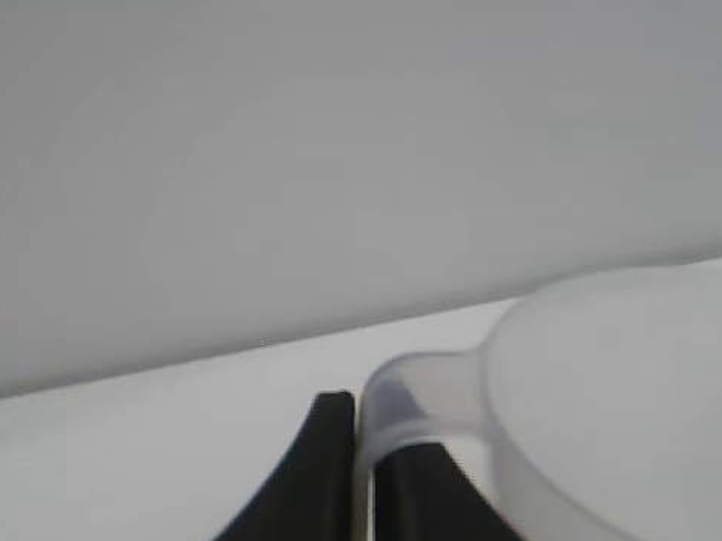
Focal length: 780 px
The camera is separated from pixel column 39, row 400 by fifteen inches.
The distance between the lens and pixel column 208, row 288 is fourteen inches.
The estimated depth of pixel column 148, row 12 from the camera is eleven inches.
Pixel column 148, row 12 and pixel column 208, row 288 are five inches apart.
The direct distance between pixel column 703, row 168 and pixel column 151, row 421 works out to eleven inches.
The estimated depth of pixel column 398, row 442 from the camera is four inches.
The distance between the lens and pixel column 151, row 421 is fourteen inches.
